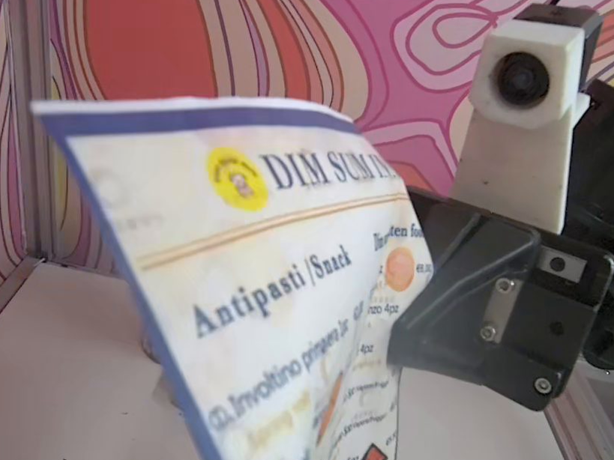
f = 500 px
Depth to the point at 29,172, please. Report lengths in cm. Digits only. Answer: 65.5
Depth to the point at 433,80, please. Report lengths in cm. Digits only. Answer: 60.5
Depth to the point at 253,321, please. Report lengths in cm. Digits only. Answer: 7.6
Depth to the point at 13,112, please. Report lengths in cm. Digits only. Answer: 60.6
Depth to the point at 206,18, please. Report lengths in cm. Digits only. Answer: 57.9
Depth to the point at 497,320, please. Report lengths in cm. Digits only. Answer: 22.3
